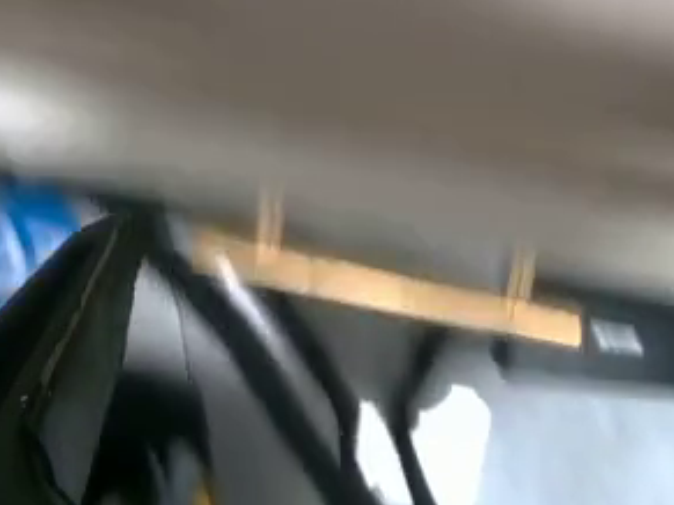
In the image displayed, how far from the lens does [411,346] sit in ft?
2.398

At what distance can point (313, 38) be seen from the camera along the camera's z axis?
34.7 centimetres

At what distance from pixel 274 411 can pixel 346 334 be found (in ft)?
0.819

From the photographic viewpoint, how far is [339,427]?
0.520 metres

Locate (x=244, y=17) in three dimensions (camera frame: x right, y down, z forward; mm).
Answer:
(-42, -107, 347)

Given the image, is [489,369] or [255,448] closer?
[255,448]

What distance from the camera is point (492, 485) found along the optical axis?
2.446ft

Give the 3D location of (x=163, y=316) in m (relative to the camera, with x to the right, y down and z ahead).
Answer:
(-0.112, 0.041, 0.495)

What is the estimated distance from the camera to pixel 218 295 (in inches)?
19.26

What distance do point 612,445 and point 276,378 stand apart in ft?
1.336

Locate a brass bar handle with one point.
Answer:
(390, 295)

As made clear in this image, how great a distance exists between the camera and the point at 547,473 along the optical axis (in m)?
0.740

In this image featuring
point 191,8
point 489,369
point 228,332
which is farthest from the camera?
point 489,369

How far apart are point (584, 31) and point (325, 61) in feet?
0.390

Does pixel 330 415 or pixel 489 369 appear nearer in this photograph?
pixel 330 415

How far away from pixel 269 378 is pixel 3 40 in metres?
0.312

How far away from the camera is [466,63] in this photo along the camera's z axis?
0.344 meters

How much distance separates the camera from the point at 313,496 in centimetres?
51.9
